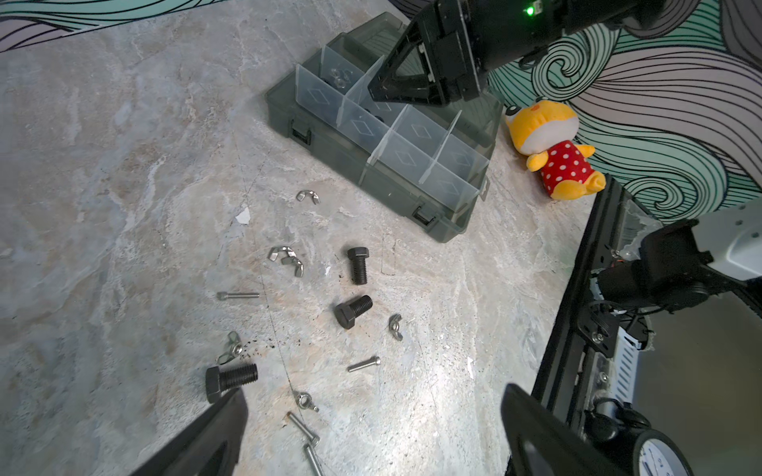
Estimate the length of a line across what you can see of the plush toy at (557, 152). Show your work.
Real size ≈ 17.4 cm
Opposite edges: (531, 105), (581, 196)
Size in pixels = sqrt((581 - 531)^2 + (196 - 105)^2) = 104 px
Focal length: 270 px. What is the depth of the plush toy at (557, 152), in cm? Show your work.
Distance = focal length * real size / size in pixels = 270 * 17.4 / 104 = 45.2 cm
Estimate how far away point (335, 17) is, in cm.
51.6
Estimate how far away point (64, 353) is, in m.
0.220
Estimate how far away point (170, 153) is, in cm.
31.2
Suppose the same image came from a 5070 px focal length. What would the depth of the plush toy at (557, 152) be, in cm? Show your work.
Distance = focal length * real size / size in pixels = 5070 * 17.4 / 104 = 848.2 cm
